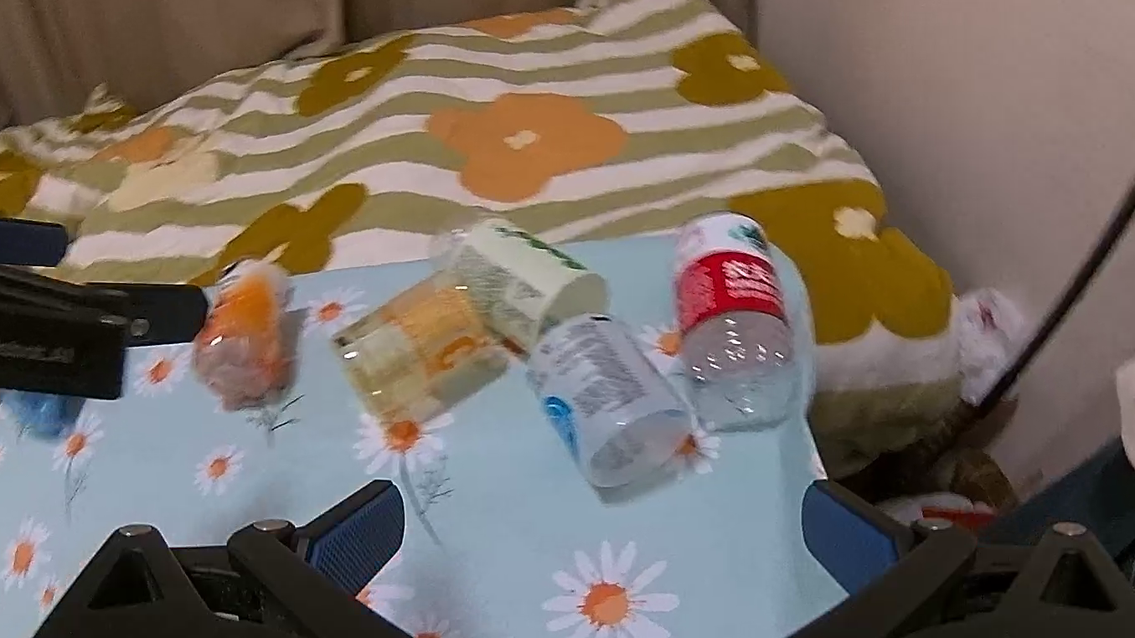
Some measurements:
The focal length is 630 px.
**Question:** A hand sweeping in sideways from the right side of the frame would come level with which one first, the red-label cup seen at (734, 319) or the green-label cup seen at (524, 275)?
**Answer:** The red-label cup

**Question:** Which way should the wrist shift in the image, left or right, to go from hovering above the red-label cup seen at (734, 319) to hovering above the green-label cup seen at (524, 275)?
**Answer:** Left

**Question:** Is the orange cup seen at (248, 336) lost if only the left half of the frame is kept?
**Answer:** No

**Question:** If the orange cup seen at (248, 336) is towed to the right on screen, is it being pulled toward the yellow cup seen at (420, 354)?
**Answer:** Yes

